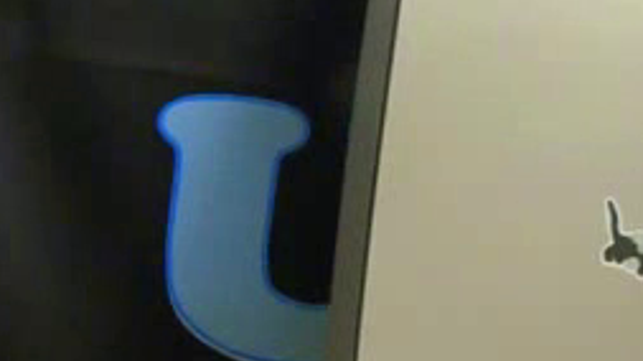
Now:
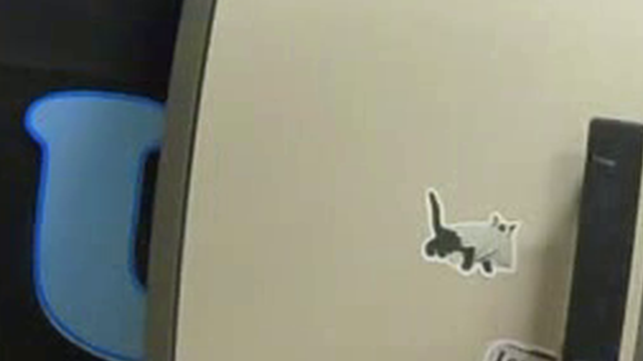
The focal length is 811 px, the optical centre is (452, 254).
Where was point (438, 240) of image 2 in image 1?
[615, 246]
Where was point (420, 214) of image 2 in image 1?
[599, 222]
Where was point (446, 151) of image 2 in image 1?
[621, 161]
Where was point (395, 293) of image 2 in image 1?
[572, 297]
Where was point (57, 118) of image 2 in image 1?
[189, 121]
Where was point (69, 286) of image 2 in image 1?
[203, 288]
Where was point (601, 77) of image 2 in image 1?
out of view
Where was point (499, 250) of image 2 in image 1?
out of view
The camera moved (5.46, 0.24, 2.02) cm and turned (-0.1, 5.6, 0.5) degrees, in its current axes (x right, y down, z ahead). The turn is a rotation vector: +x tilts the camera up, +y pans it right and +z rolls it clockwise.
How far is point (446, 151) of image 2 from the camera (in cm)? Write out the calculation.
Match in image 1: (621, 161)
Lens distortion: too large to triangulate
Estimated depth: about 42.7 cm
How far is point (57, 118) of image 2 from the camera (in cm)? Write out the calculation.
Match in image 1: (189, 121)
Lens distortion: too large to triangulate
Estimated depth: about 74.8 cm
